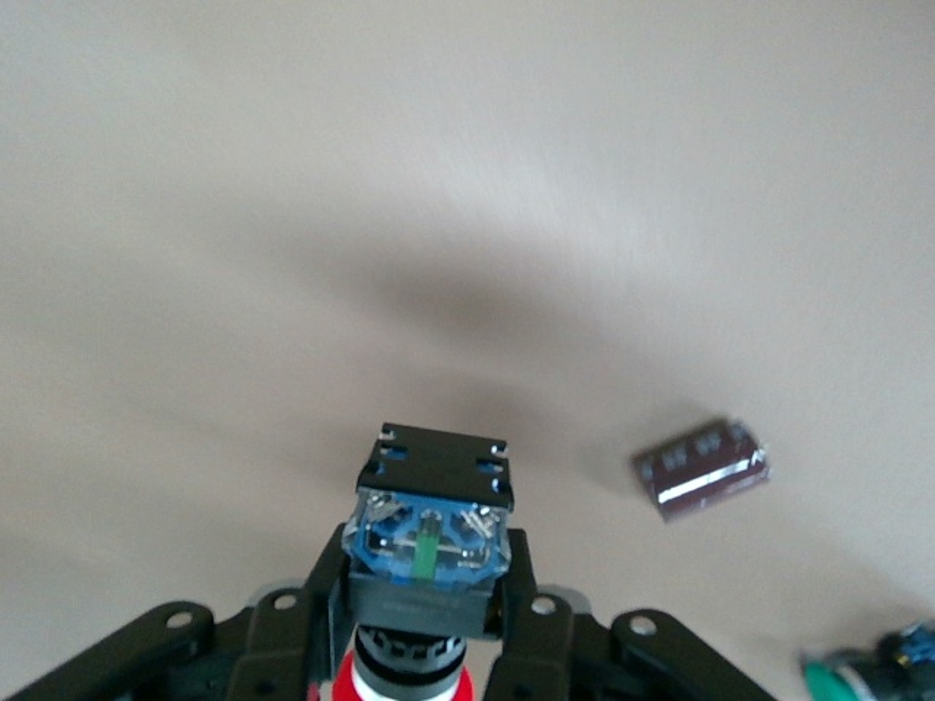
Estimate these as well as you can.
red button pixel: 409,678
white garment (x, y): white garment not visible
